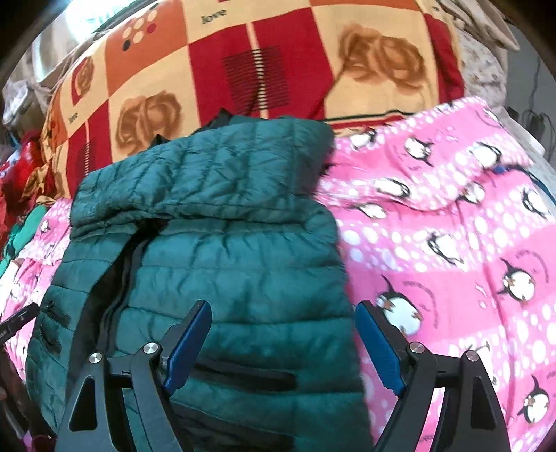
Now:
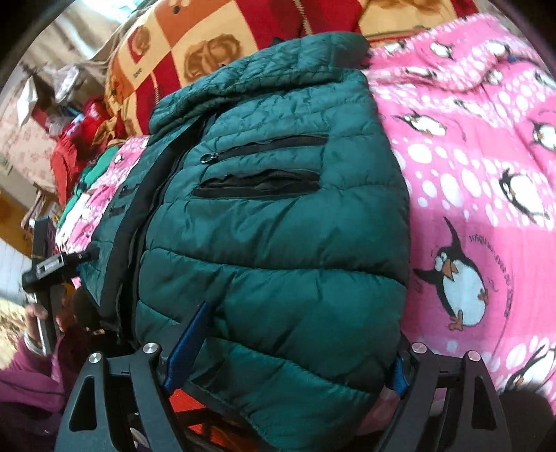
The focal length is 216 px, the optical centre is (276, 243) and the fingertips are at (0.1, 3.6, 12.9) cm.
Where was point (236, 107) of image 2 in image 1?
[166, 241]
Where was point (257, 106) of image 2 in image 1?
[194, 258]
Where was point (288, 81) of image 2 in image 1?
[234, 216]
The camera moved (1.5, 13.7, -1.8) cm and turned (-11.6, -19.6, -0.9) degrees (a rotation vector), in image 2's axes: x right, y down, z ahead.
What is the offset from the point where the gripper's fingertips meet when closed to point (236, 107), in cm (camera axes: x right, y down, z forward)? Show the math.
Same point in image 1: (166, 241)
Lens distortion: too large to triangulate
Depth ≈ 24.7 cm
Right of the camera ≈ -5.5 cm
Down from the camera ≈ -18.4 cm
From the fingertips = (right, down, depth) - fingertips = (-5.5, -18.4, 24.7) - (0.1, 3.6, 12.9) = (-5.6, -22.0, 11.8) cm
Would closing now pinch that exact spot? no
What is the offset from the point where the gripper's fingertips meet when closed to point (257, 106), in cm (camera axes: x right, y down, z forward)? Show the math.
Same point in image 1: (194, 258)
Lens distortion: too large to triangulate
Depth ≈ 22.2 cm
Right of the camera ≈ -2.3 cm
Down from the camera ≈ -16.4 cm
From the fingertips = (right, down, depth) - fingertips = (-2.3, -16.4, 22.2) - (0.1, 3.6, 12.9) = (-2.4, -20.0, 9.3) cm
Would closing now pinch that exact spot? no
